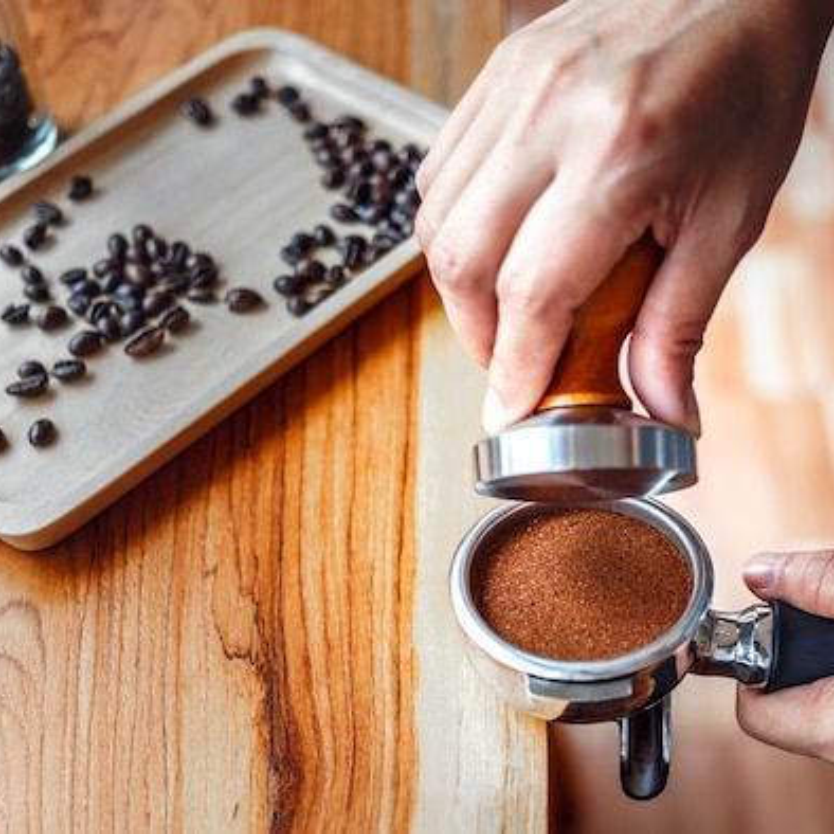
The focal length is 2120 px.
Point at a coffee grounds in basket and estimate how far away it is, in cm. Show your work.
Pixel: (581, 585)
Endpoints: (473, 585), (693, 583)
Span in the image = √((693 - 473)² + (585 - 583)²) = 220 px
Actual span ≈ 5.9 cm
Distance = focal length × actual span / span in the image = 2120 × 5.9 / 220 = 56.9 cm
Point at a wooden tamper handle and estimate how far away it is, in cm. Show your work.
Pixel: (604, 333)
Endpoints: (570, 405), (650, 233)
Span in the image = √((650 - 570)² + (405 - 233)²) = 190 px
Actual span ≈ 4.8 cm
Distance = focal length × actual span / span in the image = 2120 × 4.8 / 190 = 53.6 cm
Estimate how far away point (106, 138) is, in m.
0.74
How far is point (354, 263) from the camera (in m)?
0.70
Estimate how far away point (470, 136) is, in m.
0.54
